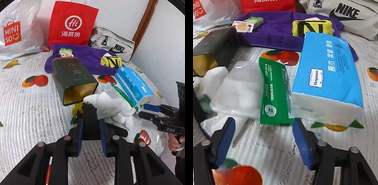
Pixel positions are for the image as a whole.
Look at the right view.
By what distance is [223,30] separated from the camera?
218 mm

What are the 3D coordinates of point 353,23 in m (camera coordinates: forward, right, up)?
(0.319, 0.256, 0.235)

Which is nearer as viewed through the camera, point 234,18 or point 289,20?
point 289,20

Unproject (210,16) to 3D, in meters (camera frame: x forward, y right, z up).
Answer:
(0.329, -0.288, 0.313)

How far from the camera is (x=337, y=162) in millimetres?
68

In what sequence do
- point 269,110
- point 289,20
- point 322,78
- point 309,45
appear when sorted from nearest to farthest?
1. point 322,78
2. point 269,110
3. point 309,45
4. point 289,20

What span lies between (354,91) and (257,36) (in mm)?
232

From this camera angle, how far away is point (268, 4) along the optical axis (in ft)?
1.200

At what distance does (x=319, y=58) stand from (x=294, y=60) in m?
0.094

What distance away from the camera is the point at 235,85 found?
0.154m

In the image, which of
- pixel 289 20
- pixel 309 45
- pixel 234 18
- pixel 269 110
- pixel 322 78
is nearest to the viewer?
pixel 322 78

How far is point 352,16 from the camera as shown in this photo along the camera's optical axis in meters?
0.303

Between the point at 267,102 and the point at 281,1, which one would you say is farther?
the point at 281,1

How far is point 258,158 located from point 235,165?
3.2cm

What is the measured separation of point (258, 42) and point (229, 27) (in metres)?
0.082

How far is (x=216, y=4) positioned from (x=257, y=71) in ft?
1.289

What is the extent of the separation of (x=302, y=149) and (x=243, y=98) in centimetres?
10.1

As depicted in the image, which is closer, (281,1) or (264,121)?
(264,121)

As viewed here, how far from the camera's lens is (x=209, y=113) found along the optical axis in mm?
151

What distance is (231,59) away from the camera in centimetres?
24.4

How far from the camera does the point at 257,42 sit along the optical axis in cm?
26.1

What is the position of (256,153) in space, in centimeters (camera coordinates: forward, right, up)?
(13.1, -3.3, -7.7)

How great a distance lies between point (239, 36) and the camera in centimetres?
25.5
